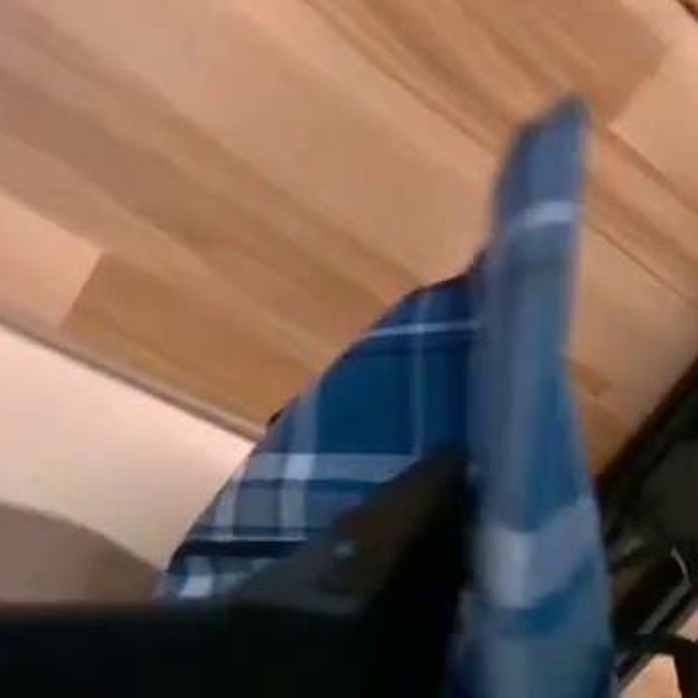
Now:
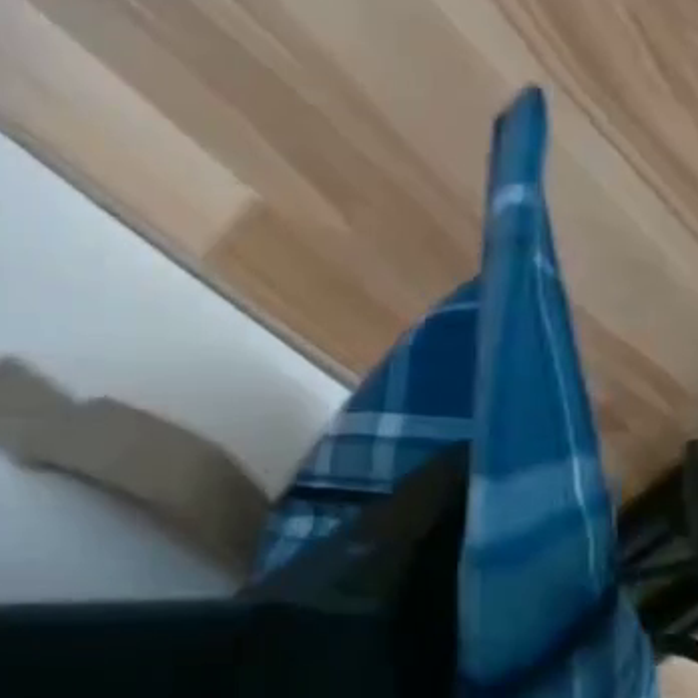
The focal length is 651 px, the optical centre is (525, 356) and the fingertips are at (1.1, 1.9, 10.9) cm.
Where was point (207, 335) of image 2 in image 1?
[70, 406]
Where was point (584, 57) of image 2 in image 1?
[424, 55]
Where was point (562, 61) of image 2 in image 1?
[403, 63]
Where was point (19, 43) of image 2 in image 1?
out of view
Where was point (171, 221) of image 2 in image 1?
[18, 295]
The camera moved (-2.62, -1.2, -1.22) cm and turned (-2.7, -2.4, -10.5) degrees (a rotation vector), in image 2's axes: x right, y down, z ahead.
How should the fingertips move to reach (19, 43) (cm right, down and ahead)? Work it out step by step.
Match in image 1: out of view, so can't triangulate
Depth ≈ 20.6 cm
Right of the camera ≈ -16.3 cm
Down from the camera ≈ -10.0 cm
From the fingertips = (right, down, depth) - fingertips = (-16.3, -10.0, 20.6) - (1.1, 1.9, 10.9) = (-17.4, -11.9, 9.7) cm
Between the fingers? no
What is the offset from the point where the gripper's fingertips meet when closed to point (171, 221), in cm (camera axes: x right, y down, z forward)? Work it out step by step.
Match in image 1: (18, 295)
Lens distortion: small
Corrected for the turn = (18, 295) rotated by (2.7, 2.4, 10.5) degrees = (78, 179)
Shift in x = 78 - 171 = -93 px
Pixels from centre = 78 - 525 = -447 px
Depth = (focal length * move right - pixels from centre * move ahead) / shift = (651 * (-2.62) - (-447) * (-1.22)) / (-93) = (-1705.62 - 545.34) / (-93) = -2250.96 / (-93) = 24.2 cm
Right of the camera = (x - centre x) * depth / focal length = (171 - 525) * 24.2 / 651 = -13.2 cm
Down from the camera = (y - centre y) * depth / focal length = (221 - 356) * 24.2 / 651 = -5.0 cm
From the fingertips = (right, down, depth) - fingertips = (-13.2, -5.0, 24.2) - (1.1, 1.9, 10.9) = (-14.3, -6.9, 13.3) cm
Between the fingers? no
